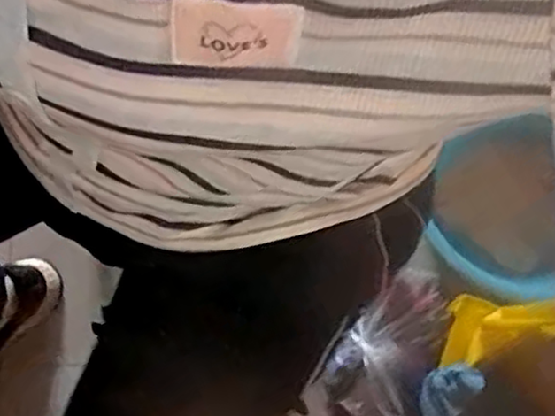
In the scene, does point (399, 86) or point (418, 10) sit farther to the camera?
point (399, 86)

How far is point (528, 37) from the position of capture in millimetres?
225

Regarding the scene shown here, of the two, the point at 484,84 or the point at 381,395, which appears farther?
the point at 381,395

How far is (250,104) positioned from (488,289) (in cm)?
64.8

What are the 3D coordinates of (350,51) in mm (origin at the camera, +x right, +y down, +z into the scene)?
(25, -54, 240)

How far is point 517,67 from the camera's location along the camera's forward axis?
0.237 meters

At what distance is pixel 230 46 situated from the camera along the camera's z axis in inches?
9.13

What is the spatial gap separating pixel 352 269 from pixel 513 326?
397mm

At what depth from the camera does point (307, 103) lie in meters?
0.261

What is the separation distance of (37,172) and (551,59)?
356 millimetres

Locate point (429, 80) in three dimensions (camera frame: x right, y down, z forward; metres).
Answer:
(0.054, -0.045, 0.248)

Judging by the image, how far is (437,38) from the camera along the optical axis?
231mm

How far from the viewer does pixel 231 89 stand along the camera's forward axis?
257 millimetres

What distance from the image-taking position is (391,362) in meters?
0.827

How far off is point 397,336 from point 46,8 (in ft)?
2.180

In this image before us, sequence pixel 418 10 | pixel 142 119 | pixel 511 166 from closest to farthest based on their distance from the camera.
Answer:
pixel 418 10 → pixel 142 119 → pixel 511 166

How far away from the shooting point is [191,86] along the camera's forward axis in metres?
0.256

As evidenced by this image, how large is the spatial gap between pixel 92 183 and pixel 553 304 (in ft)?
1.932

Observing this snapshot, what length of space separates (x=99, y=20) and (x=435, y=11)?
112 millimetres

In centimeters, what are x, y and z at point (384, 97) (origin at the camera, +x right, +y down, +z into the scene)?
(3.9, -4.0, 25.6)

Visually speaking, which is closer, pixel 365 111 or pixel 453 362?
pixel 365 111

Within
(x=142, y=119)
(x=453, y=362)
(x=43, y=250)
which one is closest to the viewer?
(x=142, y=119)

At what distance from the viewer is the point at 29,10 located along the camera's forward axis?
9.51 inches
